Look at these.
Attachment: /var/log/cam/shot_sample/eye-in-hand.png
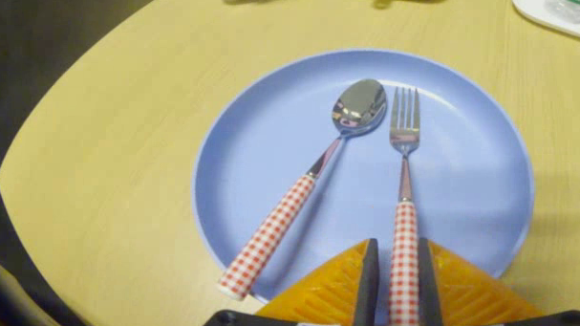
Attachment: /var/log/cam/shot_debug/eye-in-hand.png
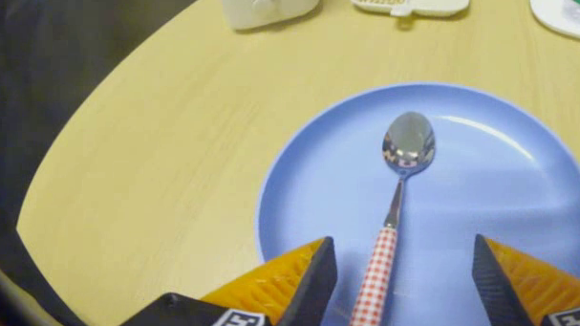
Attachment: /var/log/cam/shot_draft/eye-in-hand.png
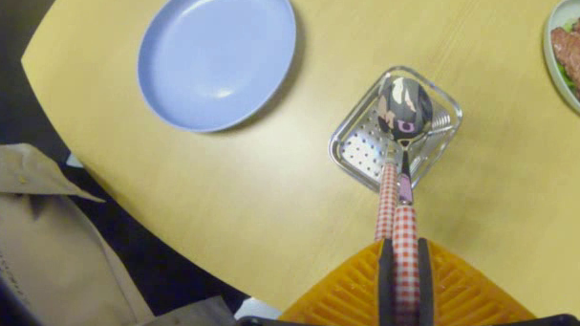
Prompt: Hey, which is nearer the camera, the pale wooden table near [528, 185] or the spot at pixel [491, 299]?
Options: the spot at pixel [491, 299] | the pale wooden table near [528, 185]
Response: the spot at pixel [491, 299]

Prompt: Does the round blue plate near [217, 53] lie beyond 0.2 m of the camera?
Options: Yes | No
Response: Yes

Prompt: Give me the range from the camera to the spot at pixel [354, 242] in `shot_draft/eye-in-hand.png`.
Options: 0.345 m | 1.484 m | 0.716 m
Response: 0.345 m

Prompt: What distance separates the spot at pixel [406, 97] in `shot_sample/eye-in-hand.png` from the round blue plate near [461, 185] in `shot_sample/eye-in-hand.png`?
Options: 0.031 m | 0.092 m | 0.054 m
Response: 0.092 m

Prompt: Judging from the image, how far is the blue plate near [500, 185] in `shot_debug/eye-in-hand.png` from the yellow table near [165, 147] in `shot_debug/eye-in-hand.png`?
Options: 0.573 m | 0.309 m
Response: 0.309 m

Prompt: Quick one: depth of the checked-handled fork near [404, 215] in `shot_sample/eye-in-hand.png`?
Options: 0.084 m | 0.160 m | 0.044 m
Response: 0.160 m

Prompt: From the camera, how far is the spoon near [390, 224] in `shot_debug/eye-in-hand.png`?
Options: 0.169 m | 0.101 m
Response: 0.169 m

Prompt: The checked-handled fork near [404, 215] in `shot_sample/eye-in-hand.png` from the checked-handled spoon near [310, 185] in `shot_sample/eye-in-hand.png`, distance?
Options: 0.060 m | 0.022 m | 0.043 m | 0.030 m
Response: 0.060 m

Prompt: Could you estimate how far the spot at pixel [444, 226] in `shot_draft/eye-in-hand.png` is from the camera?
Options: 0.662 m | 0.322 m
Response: 0.322 m

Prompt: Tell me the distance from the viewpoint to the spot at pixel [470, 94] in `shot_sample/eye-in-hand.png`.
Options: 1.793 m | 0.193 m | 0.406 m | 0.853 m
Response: 0.193 m

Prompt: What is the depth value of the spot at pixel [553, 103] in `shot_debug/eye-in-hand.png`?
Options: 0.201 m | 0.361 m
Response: 0.201 m

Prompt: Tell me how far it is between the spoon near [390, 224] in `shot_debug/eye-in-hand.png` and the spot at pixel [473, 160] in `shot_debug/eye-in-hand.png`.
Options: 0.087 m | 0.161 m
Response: 0.087 m

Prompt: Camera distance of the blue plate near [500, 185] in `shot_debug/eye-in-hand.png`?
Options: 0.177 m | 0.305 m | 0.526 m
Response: 0.177 m

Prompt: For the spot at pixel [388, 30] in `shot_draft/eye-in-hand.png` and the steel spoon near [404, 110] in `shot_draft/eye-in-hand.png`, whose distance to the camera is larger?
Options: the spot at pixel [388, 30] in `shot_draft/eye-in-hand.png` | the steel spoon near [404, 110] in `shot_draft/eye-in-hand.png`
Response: the spot at pixel [388, 30] in `shot_draft/eye-in-hand.png`

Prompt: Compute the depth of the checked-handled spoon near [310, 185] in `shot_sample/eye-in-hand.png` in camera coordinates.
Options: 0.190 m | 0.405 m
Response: 0.190 m

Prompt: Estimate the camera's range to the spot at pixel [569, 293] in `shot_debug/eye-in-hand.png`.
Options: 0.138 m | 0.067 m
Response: 0.067 m

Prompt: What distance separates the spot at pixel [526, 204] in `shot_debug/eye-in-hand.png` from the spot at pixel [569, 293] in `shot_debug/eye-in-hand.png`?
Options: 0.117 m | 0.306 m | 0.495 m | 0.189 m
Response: 0.117 m

